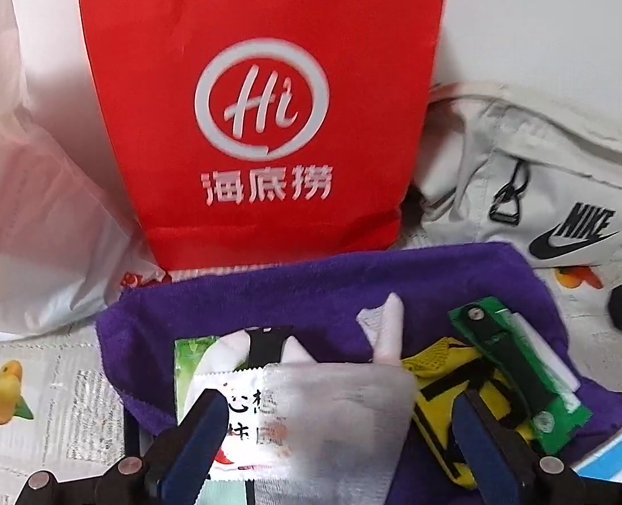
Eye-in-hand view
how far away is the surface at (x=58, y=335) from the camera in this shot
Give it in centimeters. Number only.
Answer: 25.4
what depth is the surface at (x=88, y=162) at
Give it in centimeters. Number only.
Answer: 28.7
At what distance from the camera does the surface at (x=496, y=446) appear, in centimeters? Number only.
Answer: 7.0
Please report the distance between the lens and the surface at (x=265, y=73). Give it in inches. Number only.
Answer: 7.7
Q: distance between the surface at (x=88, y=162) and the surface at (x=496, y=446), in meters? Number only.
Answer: 0.374
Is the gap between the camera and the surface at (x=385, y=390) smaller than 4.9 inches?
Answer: No.
